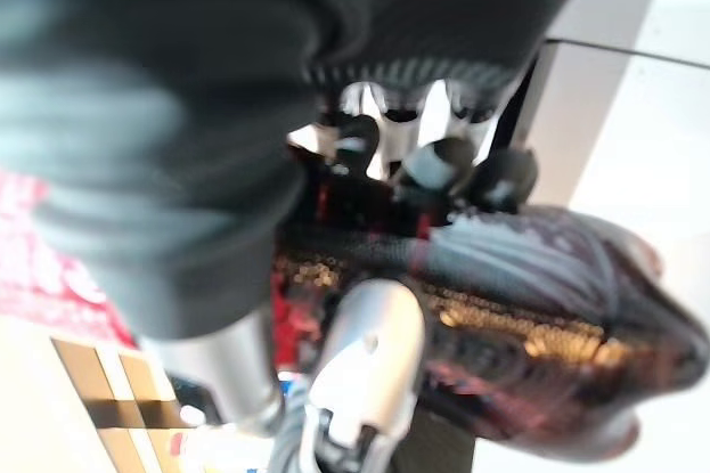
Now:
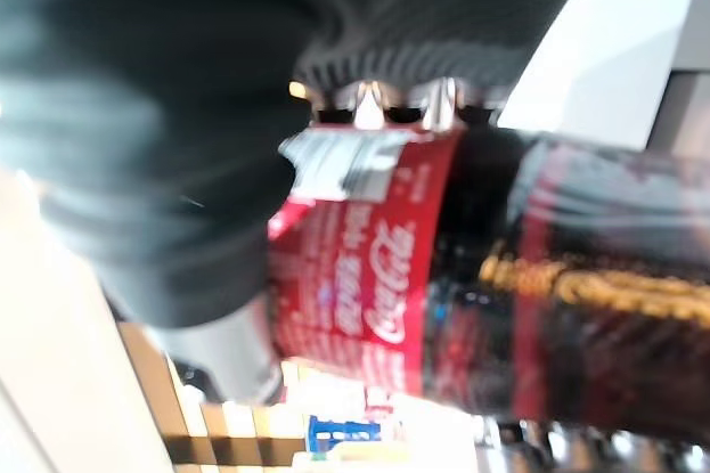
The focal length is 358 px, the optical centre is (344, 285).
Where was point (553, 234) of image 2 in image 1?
moved
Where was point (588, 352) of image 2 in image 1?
moved
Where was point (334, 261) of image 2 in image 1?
moved
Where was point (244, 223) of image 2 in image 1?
on the gripper
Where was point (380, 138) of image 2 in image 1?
moved
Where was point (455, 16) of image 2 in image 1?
on the gripper
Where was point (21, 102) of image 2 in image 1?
on the gripper
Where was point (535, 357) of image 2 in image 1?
moved
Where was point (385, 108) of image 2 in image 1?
on the gripper
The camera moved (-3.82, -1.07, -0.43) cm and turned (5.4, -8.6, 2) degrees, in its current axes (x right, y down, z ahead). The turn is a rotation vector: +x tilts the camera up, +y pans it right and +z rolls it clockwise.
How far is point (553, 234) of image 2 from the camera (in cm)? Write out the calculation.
In image 1: it moved, so can't triangulate
Estimated depth ≈ 7.7 cm
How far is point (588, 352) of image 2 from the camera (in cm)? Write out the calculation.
In image 1: it moved, so can't triangulate
Estimated depth ≈ 7.6 cm
